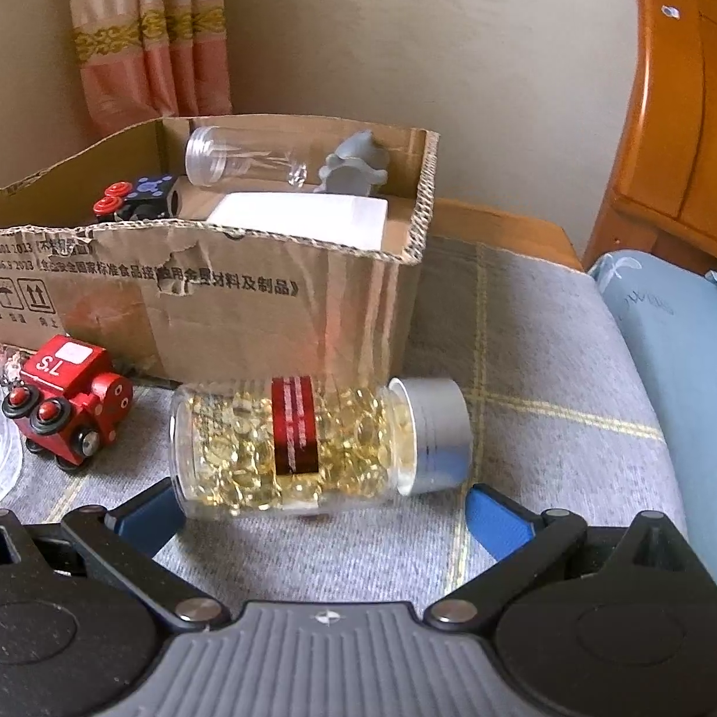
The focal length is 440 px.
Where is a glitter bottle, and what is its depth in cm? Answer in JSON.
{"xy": [301, 445], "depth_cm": 12.4}
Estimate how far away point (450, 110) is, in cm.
68.1
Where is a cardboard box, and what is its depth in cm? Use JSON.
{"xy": [185, 300], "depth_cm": 14.9}
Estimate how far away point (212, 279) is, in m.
0.141
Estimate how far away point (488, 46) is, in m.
0.568
